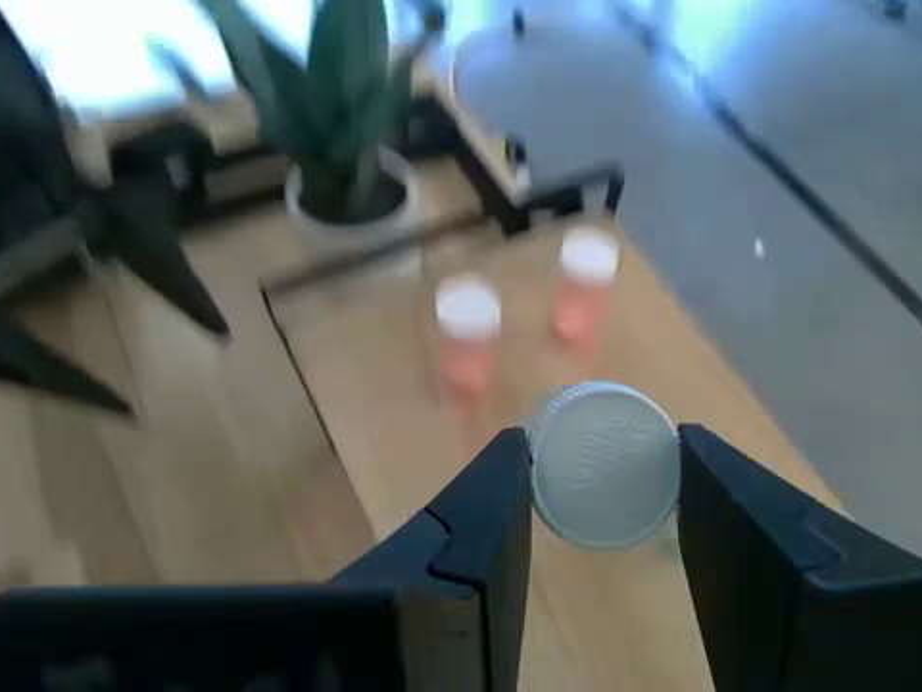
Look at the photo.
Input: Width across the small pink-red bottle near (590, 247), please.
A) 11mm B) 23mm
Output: B) 23mm
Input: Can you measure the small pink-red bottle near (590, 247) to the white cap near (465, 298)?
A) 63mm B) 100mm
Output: A) 63mm
